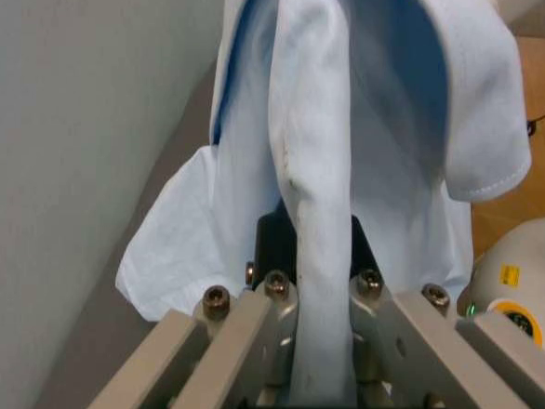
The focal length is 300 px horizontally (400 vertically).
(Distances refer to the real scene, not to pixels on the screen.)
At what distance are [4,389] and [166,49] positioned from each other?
559 mm

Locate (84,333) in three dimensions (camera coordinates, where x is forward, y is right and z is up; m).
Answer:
(0.520, -0.330, -0.170)

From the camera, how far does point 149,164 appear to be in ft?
2.19

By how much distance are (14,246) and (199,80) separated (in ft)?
1.64

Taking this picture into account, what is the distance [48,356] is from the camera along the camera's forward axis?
497 mm

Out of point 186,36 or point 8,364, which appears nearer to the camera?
point 8,364

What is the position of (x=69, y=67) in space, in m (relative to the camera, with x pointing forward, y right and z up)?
(0.499, -0.338, 0.171)

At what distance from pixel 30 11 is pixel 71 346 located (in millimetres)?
407

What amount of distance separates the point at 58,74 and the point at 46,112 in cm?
5.1

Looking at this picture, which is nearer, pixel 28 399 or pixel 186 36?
pixel 28 399

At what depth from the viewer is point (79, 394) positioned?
1.525ft

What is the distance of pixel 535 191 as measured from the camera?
92.8cm

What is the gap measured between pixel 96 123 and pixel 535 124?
52.01 inches

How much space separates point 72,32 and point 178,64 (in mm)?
251

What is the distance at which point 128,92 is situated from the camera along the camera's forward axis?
606 millimetres

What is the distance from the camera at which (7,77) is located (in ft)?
1.40

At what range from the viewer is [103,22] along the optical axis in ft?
1.80

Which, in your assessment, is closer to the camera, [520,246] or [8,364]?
[8,364]

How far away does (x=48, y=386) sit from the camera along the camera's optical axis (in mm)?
493

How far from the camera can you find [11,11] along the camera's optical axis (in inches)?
16.99

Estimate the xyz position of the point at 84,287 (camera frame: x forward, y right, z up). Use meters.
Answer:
(0.545, -0.345, -0.114)
